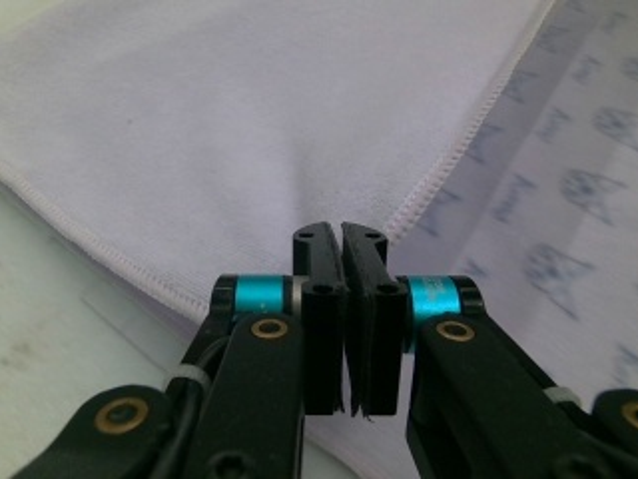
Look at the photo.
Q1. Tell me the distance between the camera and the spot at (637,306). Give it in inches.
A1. 6.9

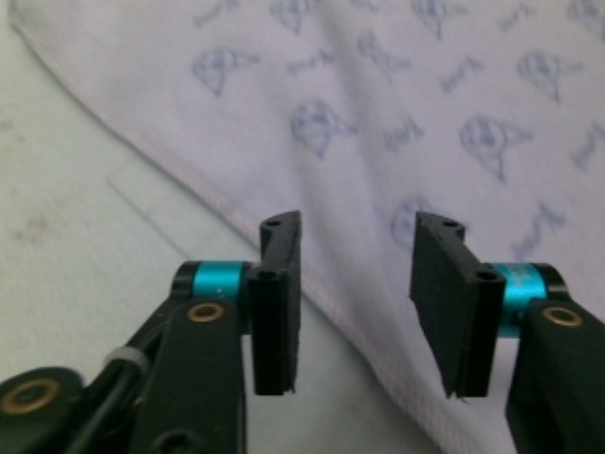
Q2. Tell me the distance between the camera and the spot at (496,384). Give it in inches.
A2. 3.9

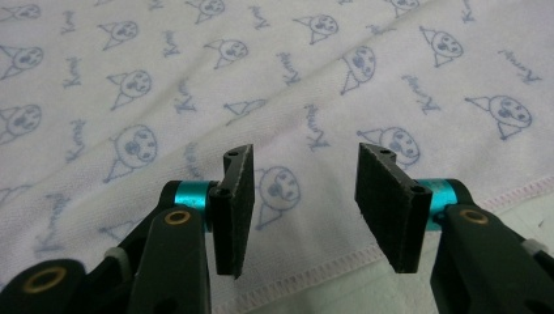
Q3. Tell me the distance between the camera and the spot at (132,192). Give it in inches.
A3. 5.0

